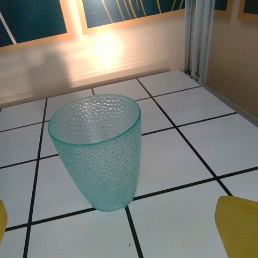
(1) Along the gripper's forward direction, how far do the fingertips have left to the translucent teal cup at (96,147)?
1) 0.059 m
2) 0.038 m
3) 0.025 m
4) 0.016 m
Solution: 1
(2) How far does the translucent teal cup at (96,147) sit to either side of the jaws?
Solution: left 0.008 m
